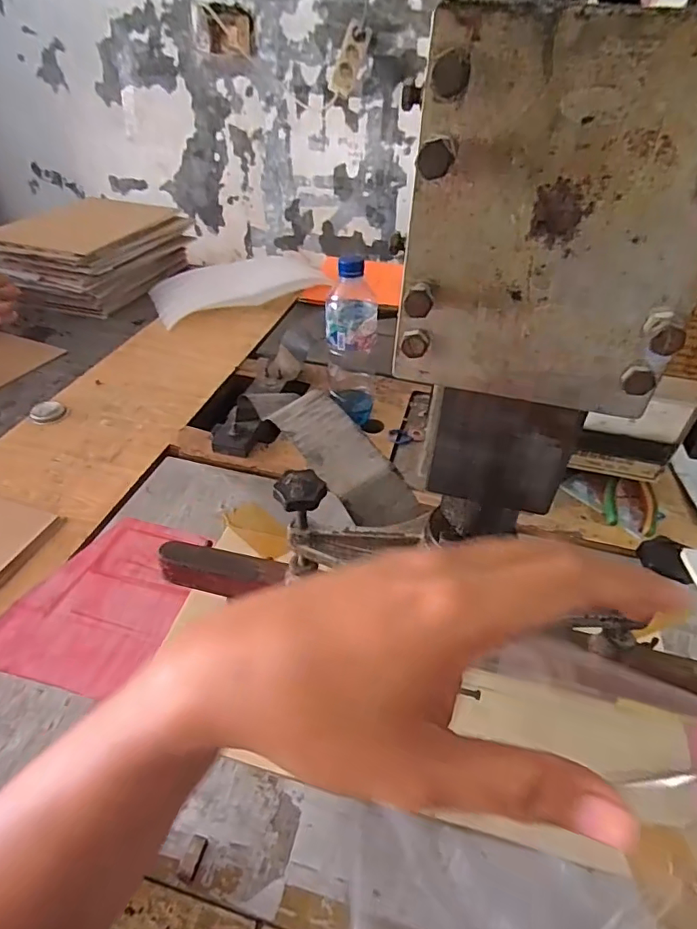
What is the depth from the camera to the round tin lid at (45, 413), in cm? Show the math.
Opposite edges: (28, 415), (66, 409)
Real span parallel to the image plane ≈ 5.4 cm
Span in pixels = √((66 - 28)² + (415 - 409)²) = 38 px
Focal length ≈ 530 px
Distance from the camera = focal length × real span / span in pixels = 530 × 5.4 / 38 = 75.3 cm
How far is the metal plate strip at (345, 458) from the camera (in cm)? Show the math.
Opposite edges: (296, 400), (398, 524)
Real span parallel to the image plane ≈ 14.6 cm
Span in pixels = √((398 - 296)² + (524 - 400)²) = 161 px
Distance from the camera = focal length × real span / span in pixels = 530 × 14.6 / 161 = 48.1 cm
